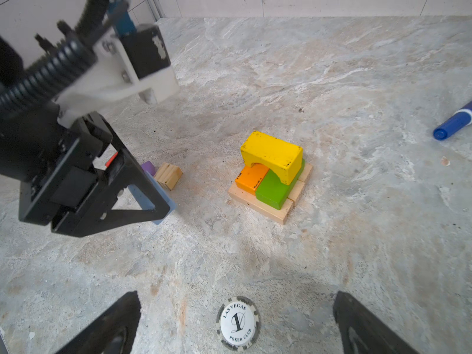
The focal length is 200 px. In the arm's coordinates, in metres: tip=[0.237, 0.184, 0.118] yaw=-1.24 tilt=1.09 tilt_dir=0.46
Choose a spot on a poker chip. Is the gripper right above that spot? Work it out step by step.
Poker chip: pixel (238, 314)
Where the gripper would land: (259, 320)
Gap right in the picture ≈ -0.019 m
Gap up in the picture ≈ 0.006 m
Picture right, in the arm's axes = (cos(yaw), sin(yaw)) = (cos(-1.24), sin(-1.24)) = (0.325, -0.946)
Picture up, in the arm's axes = (-sin(yaw), cos(yaw)) = (0.946, 0.325)
Move = gap right · picture right + gap up · picture up = -0.019 · (0.325, -0.946) + 0.006 · (0.946, 0.325) = (0.000, 0.020) m
New position = tip + move = (0.237, 0.184) + (0.000, 0.020) = (0.237, 0.204) m
Distance to move = √(0.000² + 0.020²) = 0.02000 m
Lined up (within 0.02 m)? 0.02000 ≥ 0.02, so no
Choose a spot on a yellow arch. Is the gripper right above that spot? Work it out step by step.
Yellow arch: pixel (266, 150)
Where the gripper would land: (259, 320)
Gap right in the picture ≈ 0.025 m
Gap up in the picture ≈ 0.134 m
Picture right, in the arm's axes = (cos(yaw), sin(yaw)) = (cos(-1.24), sin(-1.24)) = (0.325, -0.946)
Picture up, in the arm's axes = (-sin(yaw), cos(yaw)) = (0.946, 0.325)
Move = gap right · picture right + gap up · picture up = 0.025 · (0.325, -0.946) + 0.134 · (0.946, 0.325) = (0.135, 0.020) m
New position = tip + move = (0.237, 0.184) + (0.135, 0.020) = (0.372, 0.204) m
Distance to move = √(0.135² + 0.020²) = 0.136 m
Lined up (within 0.02 m)? 0.136 ≥ 0.02, so no
